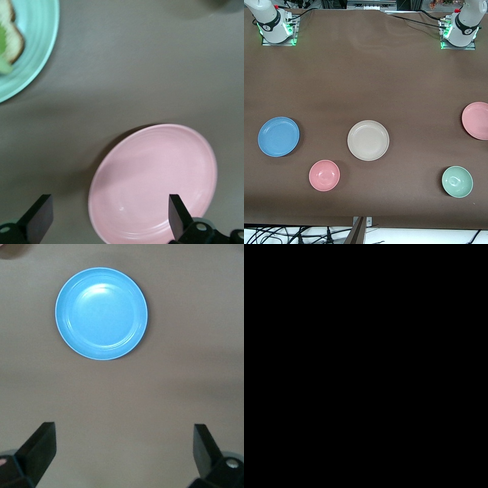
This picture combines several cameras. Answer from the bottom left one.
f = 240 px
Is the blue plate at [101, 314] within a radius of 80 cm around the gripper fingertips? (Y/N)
Y

